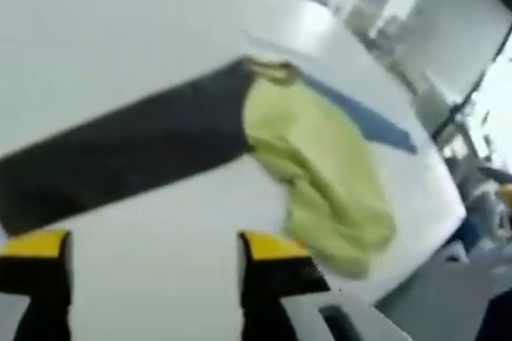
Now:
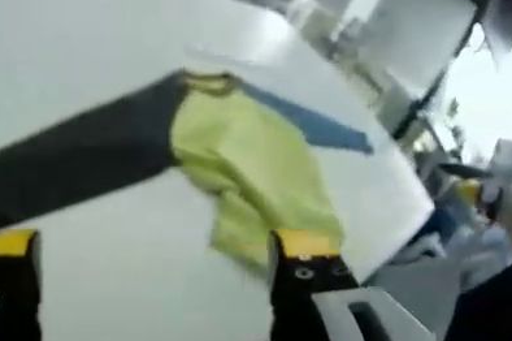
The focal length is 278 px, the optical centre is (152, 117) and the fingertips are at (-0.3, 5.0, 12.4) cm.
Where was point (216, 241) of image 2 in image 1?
[289, 230]
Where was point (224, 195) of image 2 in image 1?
[295, 184]
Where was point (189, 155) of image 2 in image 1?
[261, 142]
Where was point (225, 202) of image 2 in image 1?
[297, 191]
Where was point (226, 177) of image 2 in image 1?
[297, 166]
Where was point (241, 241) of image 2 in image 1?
[312, 231]
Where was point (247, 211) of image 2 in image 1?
[317, 201]
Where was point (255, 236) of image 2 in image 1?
[325, 226]
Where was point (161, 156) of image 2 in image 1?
[235, 142]
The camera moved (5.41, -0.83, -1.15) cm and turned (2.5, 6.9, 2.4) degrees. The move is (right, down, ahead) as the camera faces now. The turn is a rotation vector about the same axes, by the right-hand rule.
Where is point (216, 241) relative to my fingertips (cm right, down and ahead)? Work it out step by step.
Same point in image 1: (289, 230)
Lens distortion: too large to triangulate
Depth by eye ~ 29.6 cm
Right of the camera ~ 7.4 cm
Down from the camera ~ 14.4 cm
Offset = (right, down, depth) - fingertips = (7.4, 14.4, 29.6) - (-0.3, 5.0, 12.4) = (7.7, 9.4, 17.2) cm
Is that point where the fingertips would close? no
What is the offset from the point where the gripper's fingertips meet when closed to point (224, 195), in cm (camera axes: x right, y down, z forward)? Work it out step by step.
Same point in image 1: (295, 184)
Lens distortion: too large to triangulate
Depth by eye ~ 34.1 cm
Right of the camera ~ 9.2 cm
Down from the camera ~ 10.1 cm
Offset = (right, down, depth) - fingertips = (9.2, 10.1, 34.1) - (-0.3, 5.0, 12.4) = (9.5, 5.1, 21.7) cm
Is that point where the fingertips would close? no
